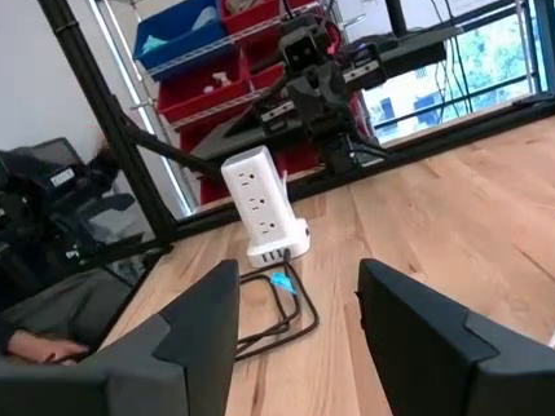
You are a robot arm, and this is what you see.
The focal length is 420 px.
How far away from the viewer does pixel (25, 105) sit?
I'd say 287cm.
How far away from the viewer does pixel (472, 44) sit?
I'd say 318cm.
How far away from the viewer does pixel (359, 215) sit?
I'd say 61cm.
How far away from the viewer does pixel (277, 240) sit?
I'd say 58cm.
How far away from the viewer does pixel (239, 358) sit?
I'd say 40cm.
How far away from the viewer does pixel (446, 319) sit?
I'd say 7cm.
